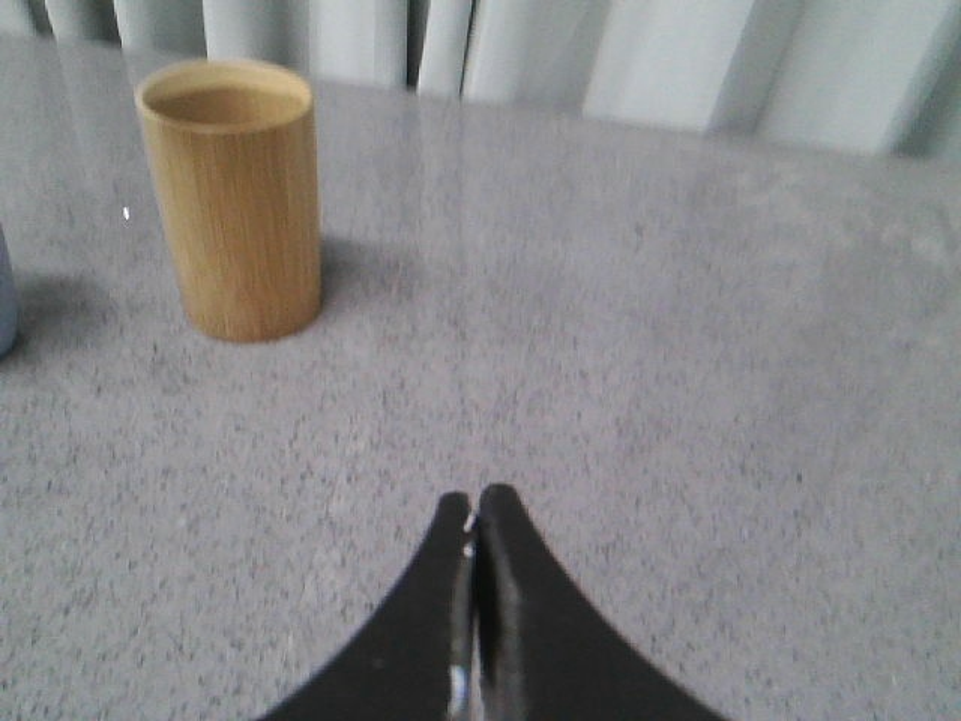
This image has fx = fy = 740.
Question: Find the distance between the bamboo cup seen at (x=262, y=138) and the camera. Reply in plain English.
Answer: Estimated at 34.2 cm.

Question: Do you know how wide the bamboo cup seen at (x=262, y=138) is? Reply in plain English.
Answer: I'd say 7.7 cm.

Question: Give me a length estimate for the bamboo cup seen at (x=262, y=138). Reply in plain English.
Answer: 14.6 cm, roughly.

